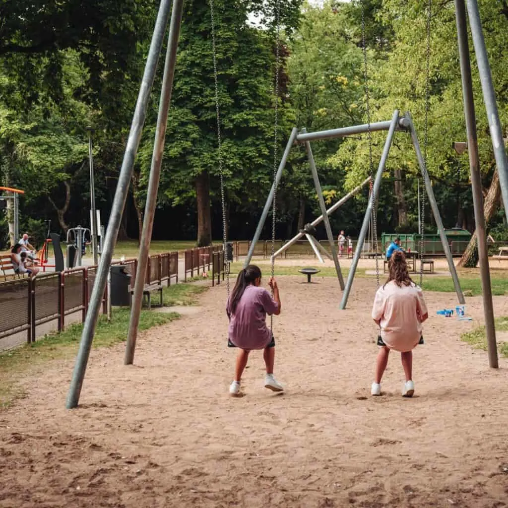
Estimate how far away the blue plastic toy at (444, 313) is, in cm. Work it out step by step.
Opposite edges: (436, 312), (453, 313)
Real size ≈ 32.4 cm
Apparent size = √((453 − 436)² + (313 − 312)²) = 17 px
Focal length ≈ 810 px
Depth = focal length × real size / apparent size = 810 × 32.4 / 17 = 1543.8 cm
